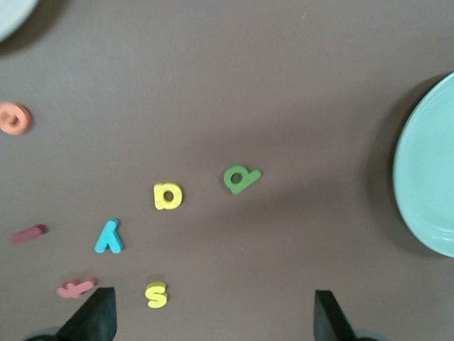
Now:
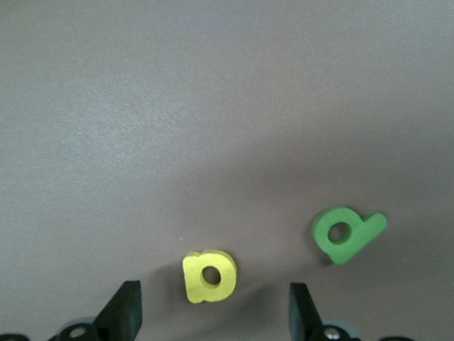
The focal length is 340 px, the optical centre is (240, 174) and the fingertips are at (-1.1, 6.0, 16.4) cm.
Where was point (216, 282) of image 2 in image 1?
[171, 199]
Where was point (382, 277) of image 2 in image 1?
[257, 202]
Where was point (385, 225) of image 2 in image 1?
[259, 176]
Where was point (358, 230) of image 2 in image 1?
[245, 178]
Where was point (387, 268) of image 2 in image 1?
[260, 198]
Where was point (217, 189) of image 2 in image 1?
[174, 151]
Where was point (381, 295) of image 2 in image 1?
[255, 212]
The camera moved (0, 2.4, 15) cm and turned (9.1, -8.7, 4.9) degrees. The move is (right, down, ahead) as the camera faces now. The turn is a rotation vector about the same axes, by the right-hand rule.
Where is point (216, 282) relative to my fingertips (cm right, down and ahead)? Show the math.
Same point in image 1: (171, 199)
Lens distortion: small
Without the rotation = (171, 199) rotated by (-9.1, 8.7, -4.9) degrees = (227, 257)
Shift in y = 257 - 282 = -25 px
Pixels from centre = 257 - 174 = 83 px
Depth = (focal length * move down - pixels from centre * move ahead) / shift = (340 * 2.4 - 83 * 15) / (-25) = (816 - 1245) / (-25) = -429 / (-25) = 17.2 cm
Right of the camera = (x - centre x) * depth / focal length = (216 - 240) * 17.2 / 340 = -1.2 cm
Down from the camera = (y - centre y) * depth / focal length = (282 - 174) * 17.2 / 340 = 5.5 cm
From the fingertips = (right, down, depth) - fingertips = (-1.2, 5.5, 17.2) - (-1.1, 6.0, 16.4) = (-0.1, -0.5, 0.8) cm
Between the fingers? maybe
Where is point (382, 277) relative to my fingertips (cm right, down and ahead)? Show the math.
Same point in image 1: (257, 202)
Lens distortion: small
Without the rotation = (257, 202) rotated by (-9.1, 8.7, -4.9) degrees = (316, 255)
Shift in x = 316 - 382 = -66 px
Pixels from centre = 316 - 240 = 76 px
Depth = (focal length * move right - pixels from centre * move ahead) / shift = (340 * 0 - 76 * 15) / (-66) = (0 - 1140) / (-66) = -1140 / (-66) = 17.3 cm
Right of the camera = (x - centre x) * depth / focal length = (382 - 240) * 17.3 / 340 = 7.2 cm
Down from the camera = (y - centre y) * depth / focal length = (277 - 174) * 17.3 / 340 = 5.2 cm
From the fingertips = (right, down, depth) - fingertips = (7.2, 5.2, 17.3) - (-1.1, 6.0, 16.4) = (8.3, -0.8, 0.9) cm
Between the fingers? no
